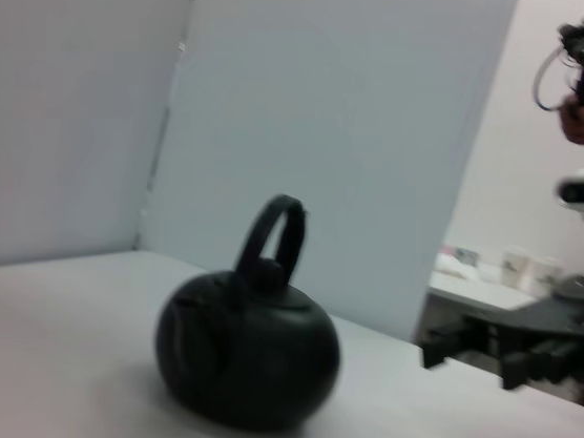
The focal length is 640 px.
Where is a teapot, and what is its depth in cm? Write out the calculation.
Pixel: (248, 347)
Edges: (211, 273), (328, 395)
Apparent span = √((328 - 211)² + (395 - 273)²) = 169 px
Real span ≈ 11.6 cm
Depth = focal length × real span / apparent span = 640 × 11.6 / 169 = 43.9 cm
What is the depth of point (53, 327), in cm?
53.1
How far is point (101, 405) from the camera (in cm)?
41.4
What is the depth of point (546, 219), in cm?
249.6
